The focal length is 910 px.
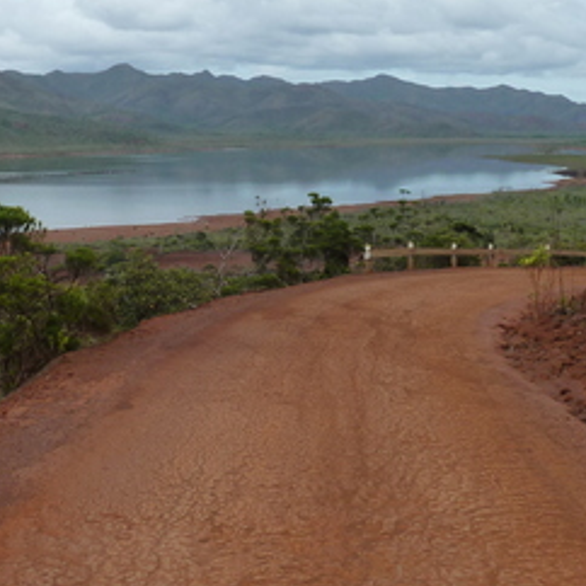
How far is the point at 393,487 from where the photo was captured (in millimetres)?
5924

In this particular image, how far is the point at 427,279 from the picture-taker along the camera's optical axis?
1615cm

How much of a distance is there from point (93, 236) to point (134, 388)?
127 ft

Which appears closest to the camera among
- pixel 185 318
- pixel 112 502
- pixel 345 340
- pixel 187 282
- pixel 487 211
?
pixel 112 502

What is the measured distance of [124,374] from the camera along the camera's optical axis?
9.07m

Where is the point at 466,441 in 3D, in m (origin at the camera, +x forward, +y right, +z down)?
(6.80, 1.22, 1.05)

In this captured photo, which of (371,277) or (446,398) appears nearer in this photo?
(446,398)

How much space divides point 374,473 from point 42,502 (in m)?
2.14

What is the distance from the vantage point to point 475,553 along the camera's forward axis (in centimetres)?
493

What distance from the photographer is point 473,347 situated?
10.3 m

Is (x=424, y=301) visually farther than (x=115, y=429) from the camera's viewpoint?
Yes

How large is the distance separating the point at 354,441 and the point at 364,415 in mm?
677

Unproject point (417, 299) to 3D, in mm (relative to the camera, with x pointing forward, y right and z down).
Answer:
(13604, 1805, 64)

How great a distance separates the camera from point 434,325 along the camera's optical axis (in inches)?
452

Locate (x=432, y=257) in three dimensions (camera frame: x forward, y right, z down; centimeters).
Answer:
(2052, 306, -81)

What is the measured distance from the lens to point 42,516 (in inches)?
215

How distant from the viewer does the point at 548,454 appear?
6563mm

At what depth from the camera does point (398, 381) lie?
857cm

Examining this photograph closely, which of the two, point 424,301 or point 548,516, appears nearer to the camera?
point 548,516

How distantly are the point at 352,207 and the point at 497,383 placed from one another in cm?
4763

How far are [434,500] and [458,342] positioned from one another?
4939mm

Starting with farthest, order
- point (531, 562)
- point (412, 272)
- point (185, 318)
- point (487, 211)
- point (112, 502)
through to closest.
1. point (487, 211)
2. point (412, 272)
3. point (185, 318)
4. point (112, 502)
5. point (531, 562)

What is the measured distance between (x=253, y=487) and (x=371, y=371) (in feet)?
10.5
